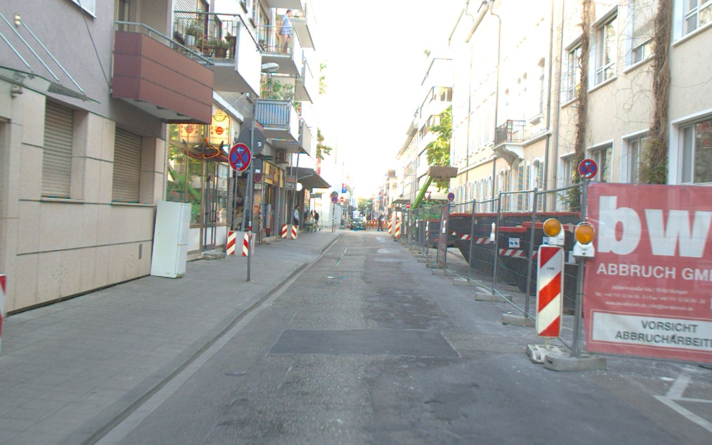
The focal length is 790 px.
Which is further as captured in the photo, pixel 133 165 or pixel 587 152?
pixel 587 152

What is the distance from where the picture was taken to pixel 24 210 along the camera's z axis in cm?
1022

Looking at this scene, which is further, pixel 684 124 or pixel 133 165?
pixel 684 124

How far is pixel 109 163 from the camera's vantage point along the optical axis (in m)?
13.4

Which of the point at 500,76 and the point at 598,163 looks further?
the point at 500,76

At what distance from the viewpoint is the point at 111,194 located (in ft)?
44.6

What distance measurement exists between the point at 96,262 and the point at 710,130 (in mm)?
14794

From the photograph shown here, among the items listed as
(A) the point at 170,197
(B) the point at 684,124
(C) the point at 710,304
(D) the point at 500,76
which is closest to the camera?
(C) the point at 710,304

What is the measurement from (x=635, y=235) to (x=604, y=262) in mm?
424

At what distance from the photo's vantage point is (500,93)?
42.6 m

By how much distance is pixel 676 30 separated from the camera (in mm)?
18803

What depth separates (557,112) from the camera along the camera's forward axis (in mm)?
30218

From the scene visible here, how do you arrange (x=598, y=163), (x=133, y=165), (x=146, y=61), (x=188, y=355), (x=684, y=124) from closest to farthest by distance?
(x=188, y=355), (x=146, y=61), (x=133, y=165), (x=684, y=124), (x=598, y=163)

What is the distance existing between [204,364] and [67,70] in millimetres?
4968

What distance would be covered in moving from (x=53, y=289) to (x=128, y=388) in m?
4.47

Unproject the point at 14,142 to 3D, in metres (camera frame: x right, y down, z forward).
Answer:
(-4.19, -0.94, 9.87)

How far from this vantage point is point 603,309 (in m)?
8.59

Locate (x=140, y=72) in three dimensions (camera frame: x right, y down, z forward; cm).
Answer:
(-360, -238, 1332)

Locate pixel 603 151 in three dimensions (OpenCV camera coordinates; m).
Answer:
(7.84, -2.14, 24.94)

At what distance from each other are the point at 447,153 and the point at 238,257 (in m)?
46.9

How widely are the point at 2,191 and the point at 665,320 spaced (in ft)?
25.5

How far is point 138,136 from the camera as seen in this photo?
15.0 m

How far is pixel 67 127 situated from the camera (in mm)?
12122
